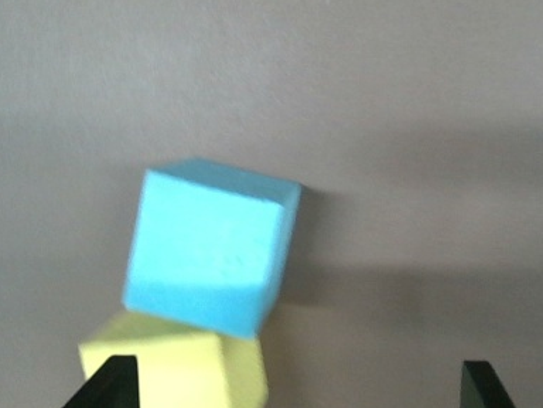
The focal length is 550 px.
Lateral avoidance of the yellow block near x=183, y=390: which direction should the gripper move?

right

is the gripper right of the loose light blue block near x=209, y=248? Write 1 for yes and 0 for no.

1

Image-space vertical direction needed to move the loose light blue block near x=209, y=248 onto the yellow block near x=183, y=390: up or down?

down

